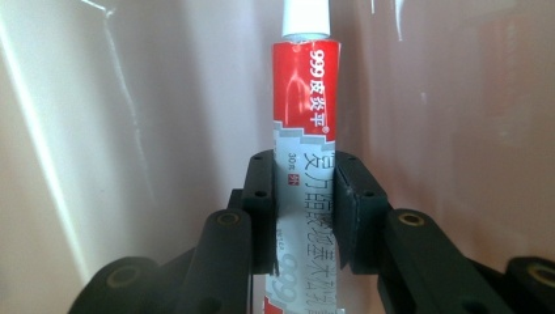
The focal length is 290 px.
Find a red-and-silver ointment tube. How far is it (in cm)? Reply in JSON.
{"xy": [301, 287], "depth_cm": 9.2}
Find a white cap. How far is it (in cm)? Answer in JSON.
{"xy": [309, 16], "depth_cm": 8.4}
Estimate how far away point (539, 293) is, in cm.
5.3
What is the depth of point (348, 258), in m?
0.079
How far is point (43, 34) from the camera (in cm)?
11.4
